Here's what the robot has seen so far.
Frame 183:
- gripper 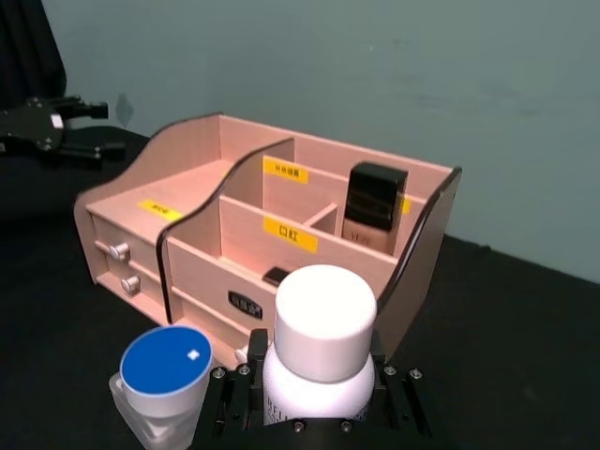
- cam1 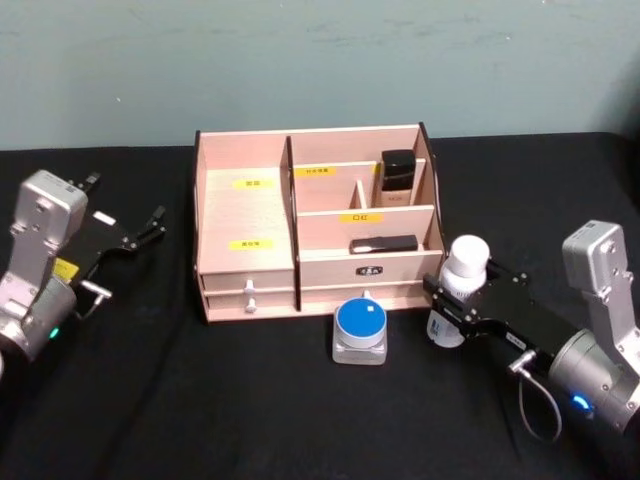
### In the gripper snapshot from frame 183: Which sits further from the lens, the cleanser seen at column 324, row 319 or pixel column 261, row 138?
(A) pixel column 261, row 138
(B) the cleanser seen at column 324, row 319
A

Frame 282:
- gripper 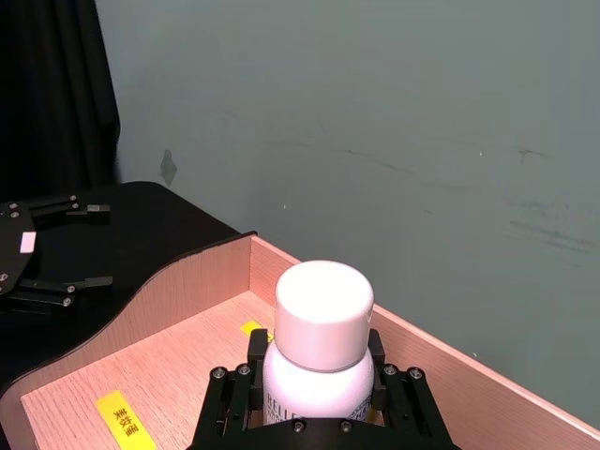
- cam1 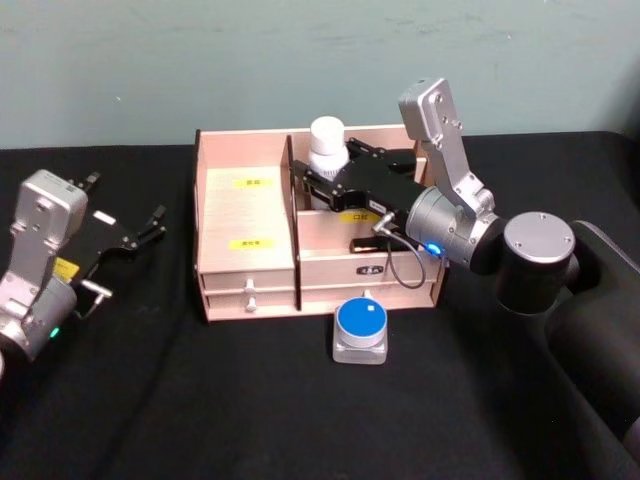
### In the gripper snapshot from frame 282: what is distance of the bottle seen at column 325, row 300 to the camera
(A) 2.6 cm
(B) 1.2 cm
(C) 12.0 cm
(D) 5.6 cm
C

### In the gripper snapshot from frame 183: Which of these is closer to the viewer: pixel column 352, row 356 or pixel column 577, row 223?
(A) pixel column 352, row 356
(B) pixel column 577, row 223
A

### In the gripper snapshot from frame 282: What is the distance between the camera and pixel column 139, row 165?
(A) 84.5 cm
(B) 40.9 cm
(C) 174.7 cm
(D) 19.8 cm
A

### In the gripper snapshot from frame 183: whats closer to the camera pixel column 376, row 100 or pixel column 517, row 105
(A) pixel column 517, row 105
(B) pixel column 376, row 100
A

